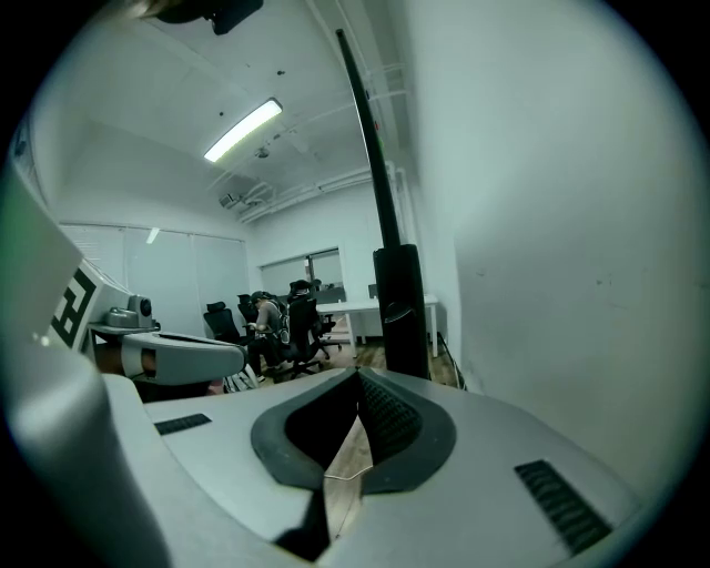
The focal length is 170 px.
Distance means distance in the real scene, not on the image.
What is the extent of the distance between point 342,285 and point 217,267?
8.319ft

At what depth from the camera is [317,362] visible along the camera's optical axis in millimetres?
2263

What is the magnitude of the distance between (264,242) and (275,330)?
2.659m

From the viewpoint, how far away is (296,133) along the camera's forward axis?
2.102m

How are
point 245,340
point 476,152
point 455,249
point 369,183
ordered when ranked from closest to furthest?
1. point 476,152
2. point 455,249
3. point 245,340
4. point 369,183

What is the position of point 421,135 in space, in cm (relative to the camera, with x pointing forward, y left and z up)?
(153.1, -76.8, 175.4)

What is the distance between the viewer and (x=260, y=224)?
3.662m

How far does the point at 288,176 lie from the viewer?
121.73 inches

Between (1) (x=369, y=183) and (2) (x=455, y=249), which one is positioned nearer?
(2) (x=455, y=249)

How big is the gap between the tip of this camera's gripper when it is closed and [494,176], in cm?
86.7

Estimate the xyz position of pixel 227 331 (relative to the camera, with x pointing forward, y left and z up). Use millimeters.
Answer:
(2378, 2179, -812)

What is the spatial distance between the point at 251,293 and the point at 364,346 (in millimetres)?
2742

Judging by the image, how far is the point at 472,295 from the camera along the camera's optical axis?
3.462 ft

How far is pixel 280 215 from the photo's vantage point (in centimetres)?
347.4

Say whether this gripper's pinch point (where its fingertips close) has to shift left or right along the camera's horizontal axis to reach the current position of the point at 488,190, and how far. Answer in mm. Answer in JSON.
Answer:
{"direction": "right", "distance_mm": 612}

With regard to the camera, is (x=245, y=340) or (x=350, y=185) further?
(x=350, y=185)

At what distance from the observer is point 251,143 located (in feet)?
6.782

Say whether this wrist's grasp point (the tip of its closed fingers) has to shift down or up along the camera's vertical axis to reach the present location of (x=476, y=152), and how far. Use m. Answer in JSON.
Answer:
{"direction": "up", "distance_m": 0.682}

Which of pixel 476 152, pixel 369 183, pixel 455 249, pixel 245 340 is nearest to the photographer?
pixel 476 152

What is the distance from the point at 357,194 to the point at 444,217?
6.473 feet

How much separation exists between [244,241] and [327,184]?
7.663 ft

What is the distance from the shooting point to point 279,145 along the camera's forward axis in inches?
91.28

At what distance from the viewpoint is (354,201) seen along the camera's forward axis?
296.8cm

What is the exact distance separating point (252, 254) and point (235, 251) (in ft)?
1.424

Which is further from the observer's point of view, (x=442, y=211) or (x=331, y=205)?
(x=331, y=205)

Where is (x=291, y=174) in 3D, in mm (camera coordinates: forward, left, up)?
(3047, 1378, 2302)

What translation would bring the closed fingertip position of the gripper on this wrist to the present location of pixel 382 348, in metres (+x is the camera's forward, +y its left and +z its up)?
(2.438, -0.418, -0.991)
